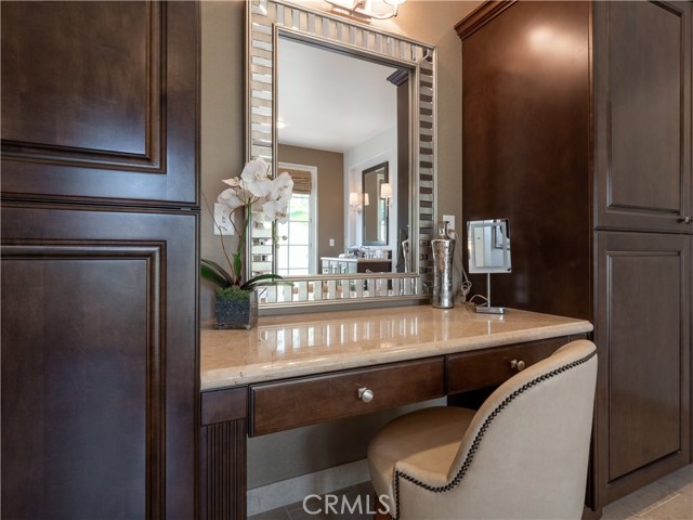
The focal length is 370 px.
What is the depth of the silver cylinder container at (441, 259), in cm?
168.7
